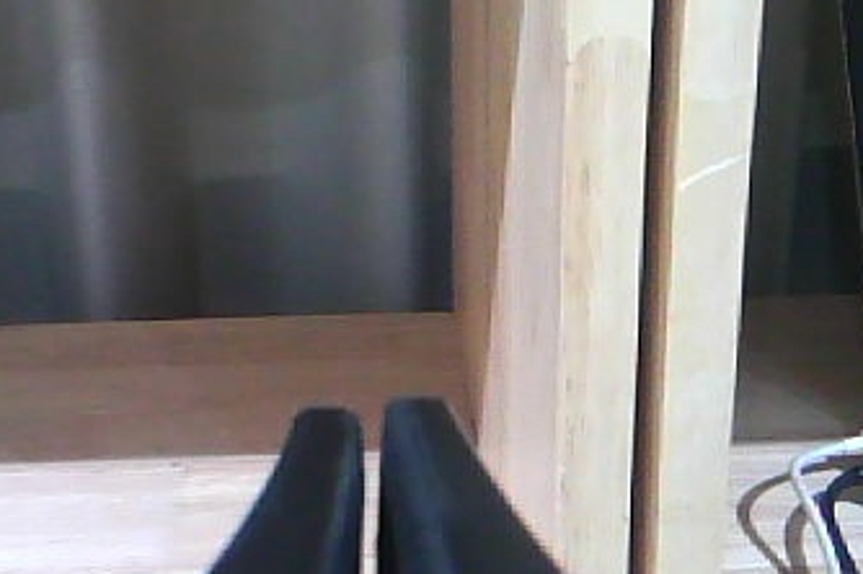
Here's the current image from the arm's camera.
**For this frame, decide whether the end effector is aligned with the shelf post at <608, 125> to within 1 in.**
no

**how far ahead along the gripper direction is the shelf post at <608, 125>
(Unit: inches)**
Approx. 5.7 in.

